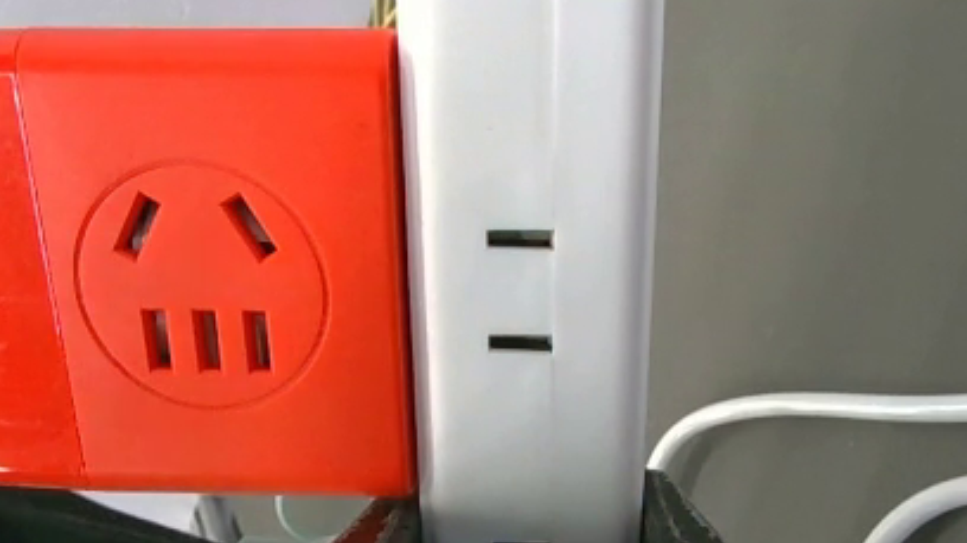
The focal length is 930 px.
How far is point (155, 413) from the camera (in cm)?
12.3
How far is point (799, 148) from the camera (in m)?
0.297
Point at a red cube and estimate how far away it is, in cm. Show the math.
Pixel: (181, 252)
Edges: (151, 29), (151, 489)
Apparent size = 489 - 29 = 460 px
Physical size ≈ 6.0 cm
Depth = focal length × physical size / apparent size = 930 × 6.0 / 460 = 12.1 cm
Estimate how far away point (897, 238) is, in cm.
26.2
